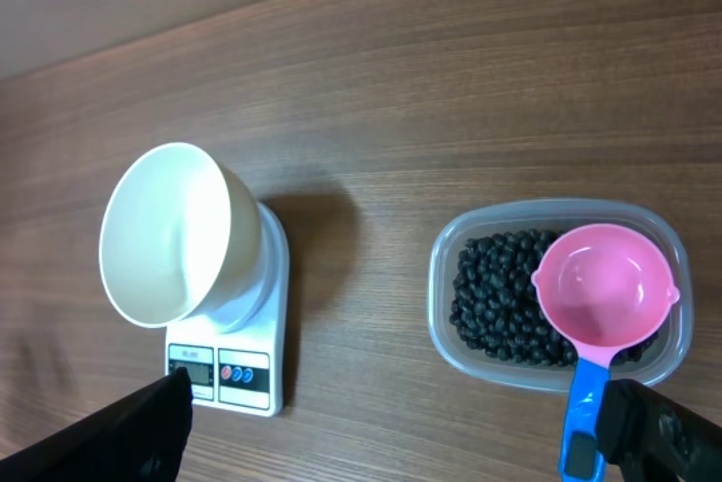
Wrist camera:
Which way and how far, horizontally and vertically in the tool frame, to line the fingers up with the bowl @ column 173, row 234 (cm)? left 24.1 cm and down 11.0 cm
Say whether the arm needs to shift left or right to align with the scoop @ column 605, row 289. right
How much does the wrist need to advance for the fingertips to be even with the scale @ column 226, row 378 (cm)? approx. 26.6 cm
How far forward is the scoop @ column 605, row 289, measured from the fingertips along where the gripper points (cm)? approx. 16.9 cm
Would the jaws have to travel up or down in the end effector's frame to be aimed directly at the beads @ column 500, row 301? down
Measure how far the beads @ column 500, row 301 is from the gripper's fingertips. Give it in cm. approx. 21.8 cm
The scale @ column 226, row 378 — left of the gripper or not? yes
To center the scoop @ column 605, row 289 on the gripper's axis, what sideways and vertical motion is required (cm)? right 12.9 cm and down 7.3 cm
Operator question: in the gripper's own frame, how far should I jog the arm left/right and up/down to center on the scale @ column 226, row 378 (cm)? left 17.9 cm and down 23.6 cm
